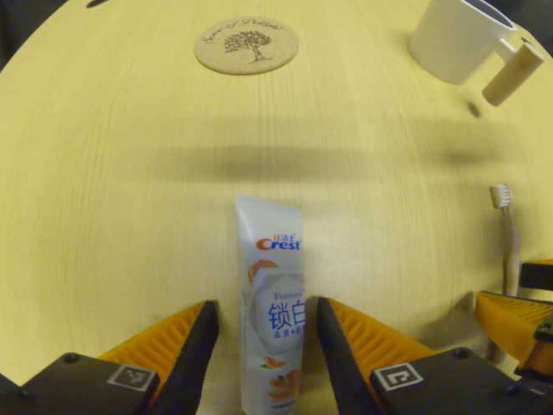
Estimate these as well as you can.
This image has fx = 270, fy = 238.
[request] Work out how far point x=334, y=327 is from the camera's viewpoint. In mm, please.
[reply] 117 mm
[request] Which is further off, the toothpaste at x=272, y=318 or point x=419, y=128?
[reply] point x=419, y=128
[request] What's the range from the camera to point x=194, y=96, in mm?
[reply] 188 mm
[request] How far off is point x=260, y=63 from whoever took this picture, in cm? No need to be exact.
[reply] 20 cm
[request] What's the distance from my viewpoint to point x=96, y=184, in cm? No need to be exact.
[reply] 17 cm
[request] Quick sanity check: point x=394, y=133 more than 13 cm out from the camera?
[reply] yes
